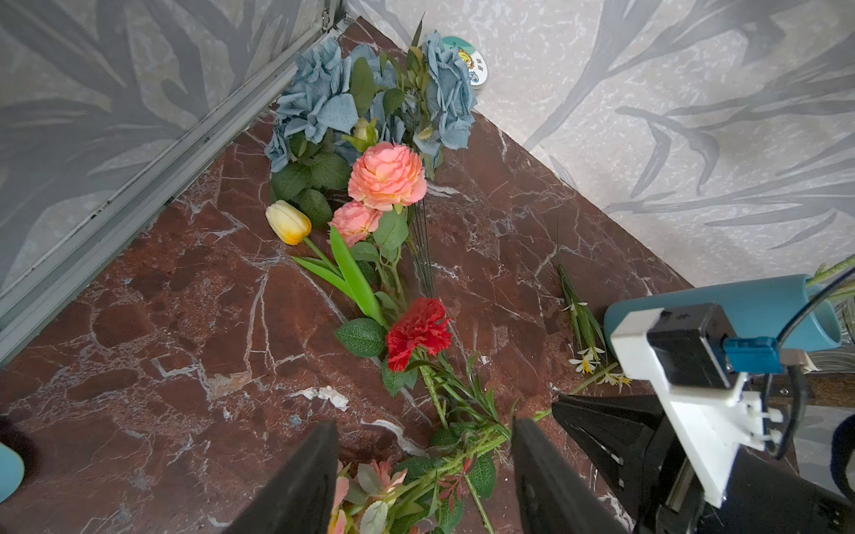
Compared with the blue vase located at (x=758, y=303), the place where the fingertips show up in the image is lower.
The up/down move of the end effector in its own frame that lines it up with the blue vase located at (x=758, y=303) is 0.09 metres down.
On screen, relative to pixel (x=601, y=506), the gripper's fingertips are higher.
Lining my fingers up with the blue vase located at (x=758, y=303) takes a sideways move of 0.36 metres right.
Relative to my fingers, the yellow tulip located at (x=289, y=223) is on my left.
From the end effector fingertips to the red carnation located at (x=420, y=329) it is 0.17 metres.
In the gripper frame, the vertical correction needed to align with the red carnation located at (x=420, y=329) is 0.08 metres down.
